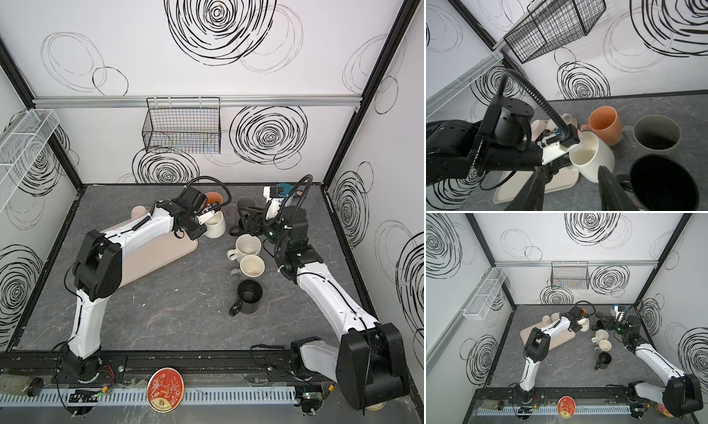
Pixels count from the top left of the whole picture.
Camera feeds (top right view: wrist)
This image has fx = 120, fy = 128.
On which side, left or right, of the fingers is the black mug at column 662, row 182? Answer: right
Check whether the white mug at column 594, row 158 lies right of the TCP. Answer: yes
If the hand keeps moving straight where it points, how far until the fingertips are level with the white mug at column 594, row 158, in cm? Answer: 10.0 cm
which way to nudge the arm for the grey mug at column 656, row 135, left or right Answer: right
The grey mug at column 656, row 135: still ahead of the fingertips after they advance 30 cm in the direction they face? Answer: no
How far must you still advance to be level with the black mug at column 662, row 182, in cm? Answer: 9.3 cm
